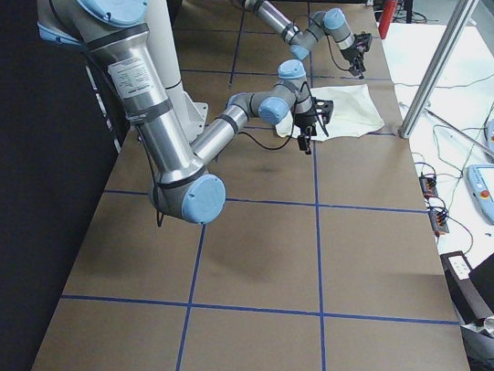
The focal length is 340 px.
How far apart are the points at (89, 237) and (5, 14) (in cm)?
66.2
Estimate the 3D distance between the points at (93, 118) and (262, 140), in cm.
65.7
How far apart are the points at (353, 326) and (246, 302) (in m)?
0.324
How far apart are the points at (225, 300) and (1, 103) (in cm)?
76.7
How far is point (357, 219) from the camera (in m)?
1.205
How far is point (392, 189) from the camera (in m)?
1.281
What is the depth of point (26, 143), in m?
0.895
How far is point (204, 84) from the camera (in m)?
1.646
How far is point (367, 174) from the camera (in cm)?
132.0
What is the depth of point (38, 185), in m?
0.957
